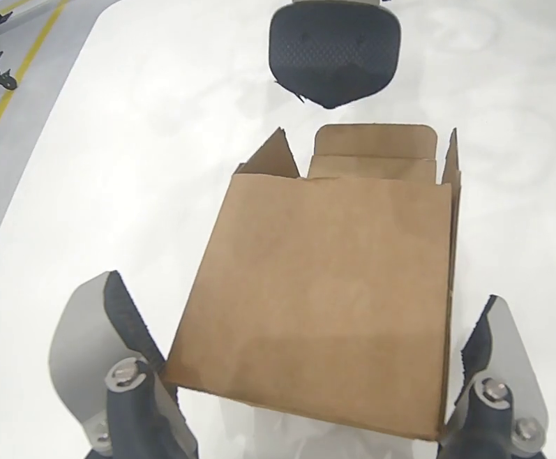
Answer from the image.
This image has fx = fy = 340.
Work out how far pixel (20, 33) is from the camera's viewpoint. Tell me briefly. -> The camera depth at pixel (20, 33) is 101.1 in.
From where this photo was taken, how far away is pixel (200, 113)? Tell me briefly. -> The camera sees pixel (200, 113) at a depth of 12.0 in.
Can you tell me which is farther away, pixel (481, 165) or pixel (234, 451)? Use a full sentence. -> Out of pixel (481, 165) and pixel (234, 451), the one further from the camera is pixel (481, 165).
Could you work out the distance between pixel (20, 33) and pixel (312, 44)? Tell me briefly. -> Pixel (20, 33) and pixel (312, 44) sit about 128.4 in from each other.
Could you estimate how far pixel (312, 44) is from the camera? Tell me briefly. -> Looking through the camera, pixel (312, 44) is about 6.4 in away.
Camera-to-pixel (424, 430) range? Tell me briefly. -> Along the camera's viewing axis, pixel (424, 430) is 3.1 in out.
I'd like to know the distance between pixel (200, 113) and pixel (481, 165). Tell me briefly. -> The 3D distance between pixel (200, 113) and pixel (481, 165) comes to 8.8 in.
